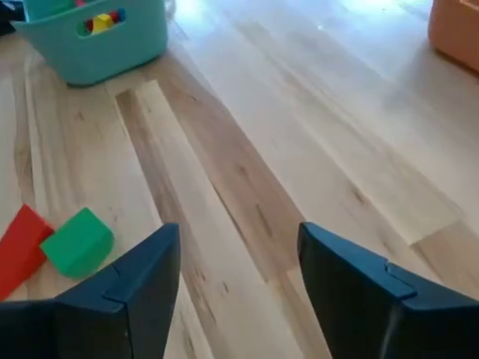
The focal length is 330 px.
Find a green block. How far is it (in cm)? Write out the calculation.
Location: (77, 248)
Edge pixels: (56, 267), (105, 225)
Span in pixels = sqrt((105 - 56)**2 + (267 - 225)**2) = 65 px
Actual span ~ 3.9 cm
Depth = focal length * actual span / span in pixels = 330 * 3.9 / 65 = 19.8 cm
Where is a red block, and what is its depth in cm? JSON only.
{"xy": [17, 259], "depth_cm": 21.3}
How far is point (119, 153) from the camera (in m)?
0.277
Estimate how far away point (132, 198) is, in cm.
24.7
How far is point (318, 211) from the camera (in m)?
0.219
